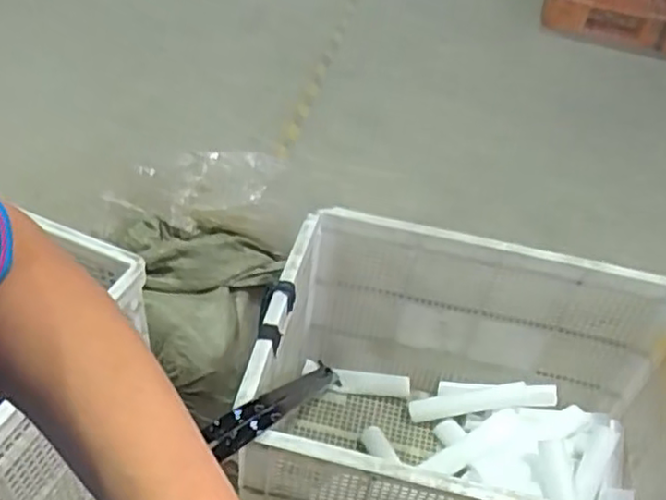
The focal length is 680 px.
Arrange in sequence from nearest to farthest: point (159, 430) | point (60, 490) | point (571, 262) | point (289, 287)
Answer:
point (159, 430) < point (60, 490) < point (289, 287) < point (571, 262)

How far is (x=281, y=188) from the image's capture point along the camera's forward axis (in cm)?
165.2

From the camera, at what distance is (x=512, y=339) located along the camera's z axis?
5.292 ft

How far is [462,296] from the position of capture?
153.2cm

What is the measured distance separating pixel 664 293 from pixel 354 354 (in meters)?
0.737

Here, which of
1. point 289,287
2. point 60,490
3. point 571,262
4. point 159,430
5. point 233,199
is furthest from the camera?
point 233,199

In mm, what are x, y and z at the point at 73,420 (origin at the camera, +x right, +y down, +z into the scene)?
(-122, 81, 315)

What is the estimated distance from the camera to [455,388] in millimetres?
1735

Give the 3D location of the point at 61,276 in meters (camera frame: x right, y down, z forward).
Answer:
(-0.139, 0.014, 0.348)

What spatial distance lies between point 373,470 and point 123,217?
95.2 centimetres

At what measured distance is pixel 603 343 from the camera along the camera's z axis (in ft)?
5.178

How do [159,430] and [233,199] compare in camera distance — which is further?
[233,199]

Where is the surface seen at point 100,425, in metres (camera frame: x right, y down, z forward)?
(-0.109, 0.082, 0.313)

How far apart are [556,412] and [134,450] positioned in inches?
59.70

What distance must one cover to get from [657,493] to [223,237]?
3.593ft

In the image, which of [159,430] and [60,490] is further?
[60,490]

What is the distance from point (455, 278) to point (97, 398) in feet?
4.081

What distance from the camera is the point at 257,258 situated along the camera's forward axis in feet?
5.407

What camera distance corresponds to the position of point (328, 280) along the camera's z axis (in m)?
1.581

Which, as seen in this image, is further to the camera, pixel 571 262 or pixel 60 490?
pixel 571 262

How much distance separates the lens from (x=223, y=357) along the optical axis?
1.458 m

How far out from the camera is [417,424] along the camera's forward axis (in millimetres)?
1710

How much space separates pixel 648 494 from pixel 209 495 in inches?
54.41
